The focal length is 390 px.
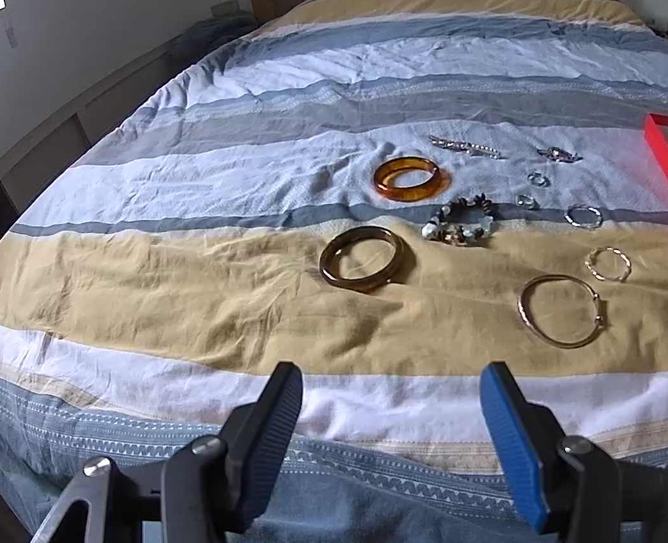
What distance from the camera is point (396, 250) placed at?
33.6 cm

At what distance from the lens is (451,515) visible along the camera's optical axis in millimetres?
179

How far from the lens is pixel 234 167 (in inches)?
21.05

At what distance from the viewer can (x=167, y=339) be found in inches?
13.26

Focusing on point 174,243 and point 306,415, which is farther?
point 174,243

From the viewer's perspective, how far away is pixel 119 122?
1.52 metres

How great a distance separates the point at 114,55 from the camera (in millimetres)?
1394

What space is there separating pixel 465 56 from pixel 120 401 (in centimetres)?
88.3

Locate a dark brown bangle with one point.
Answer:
(361, 258)

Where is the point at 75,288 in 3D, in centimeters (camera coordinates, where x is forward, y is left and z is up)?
(42.3, 33.3, -2.2)

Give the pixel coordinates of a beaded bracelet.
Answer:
[460, 228]

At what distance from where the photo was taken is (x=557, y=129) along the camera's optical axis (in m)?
0.44

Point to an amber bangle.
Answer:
(412, 180)

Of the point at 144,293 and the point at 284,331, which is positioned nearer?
the point at 284,331

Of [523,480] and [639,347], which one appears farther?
[639,347]

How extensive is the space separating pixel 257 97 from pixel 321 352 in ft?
2.18

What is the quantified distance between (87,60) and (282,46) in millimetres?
911

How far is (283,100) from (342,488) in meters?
0.69

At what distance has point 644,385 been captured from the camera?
0.20 metres

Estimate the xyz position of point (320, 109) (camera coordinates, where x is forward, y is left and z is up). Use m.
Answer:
(0.630, 0.029, 0.274)

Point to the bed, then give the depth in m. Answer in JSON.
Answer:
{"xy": [155, 297], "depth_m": 0.376}
